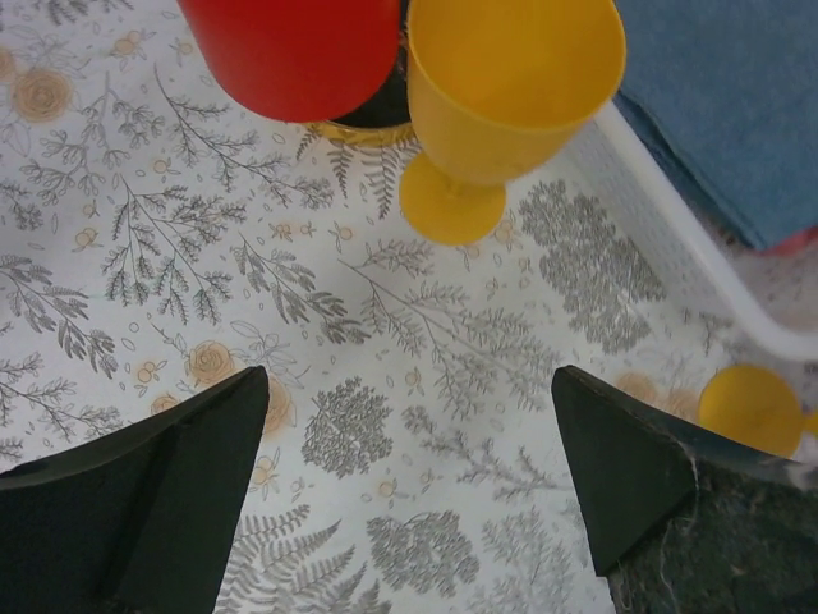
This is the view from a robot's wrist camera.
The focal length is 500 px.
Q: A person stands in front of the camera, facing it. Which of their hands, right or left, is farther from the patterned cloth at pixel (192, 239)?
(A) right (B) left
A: (B)
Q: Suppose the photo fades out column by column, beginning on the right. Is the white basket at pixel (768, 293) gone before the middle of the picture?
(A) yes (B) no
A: (A)
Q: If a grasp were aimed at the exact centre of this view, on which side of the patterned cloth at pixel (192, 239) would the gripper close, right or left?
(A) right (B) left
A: (A)
